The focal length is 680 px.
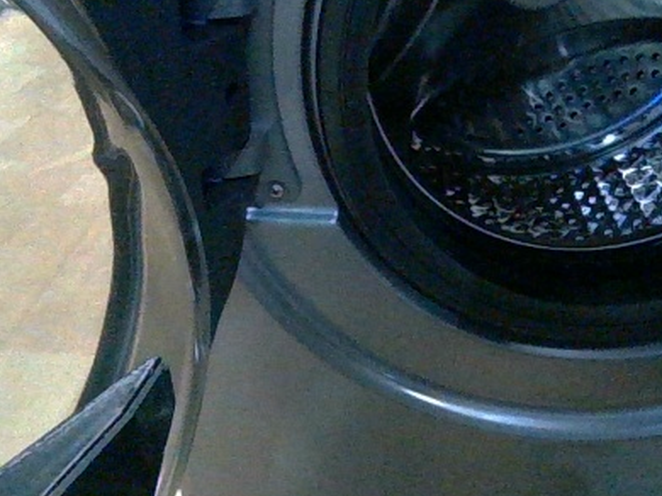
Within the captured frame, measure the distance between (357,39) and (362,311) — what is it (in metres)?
0.186

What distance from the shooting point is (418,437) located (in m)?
0.528

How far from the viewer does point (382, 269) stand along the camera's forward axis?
0.454m

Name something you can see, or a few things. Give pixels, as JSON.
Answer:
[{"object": "washing machine", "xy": [345, 437]}]

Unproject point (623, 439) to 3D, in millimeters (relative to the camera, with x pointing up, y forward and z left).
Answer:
(-144, 493, -221)

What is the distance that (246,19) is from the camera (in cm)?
35.2

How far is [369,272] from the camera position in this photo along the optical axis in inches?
17.73

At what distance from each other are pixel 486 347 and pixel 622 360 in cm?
10.0

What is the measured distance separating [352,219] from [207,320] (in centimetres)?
17.2

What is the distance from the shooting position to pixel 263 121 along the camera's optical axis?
38.8 cm

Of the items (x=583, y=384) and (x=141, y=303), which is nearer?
(x=141, y=303)

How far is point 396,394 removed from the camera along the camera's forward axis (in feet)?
1.632

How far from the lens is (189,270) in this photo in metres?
0.254

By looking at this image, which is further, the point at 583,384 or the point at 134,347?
the point at 583,384

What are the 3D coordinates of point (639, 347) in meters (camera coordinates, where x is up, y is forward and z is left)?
(-0.072, 0.476, -0.224)

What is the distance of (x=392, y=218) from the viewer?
44.0 centimetres

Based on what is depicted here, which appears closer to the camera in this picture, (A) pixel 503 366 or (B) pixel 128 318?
(B) pixel 128 318

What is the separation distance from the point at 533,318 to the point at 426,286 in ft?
0.288
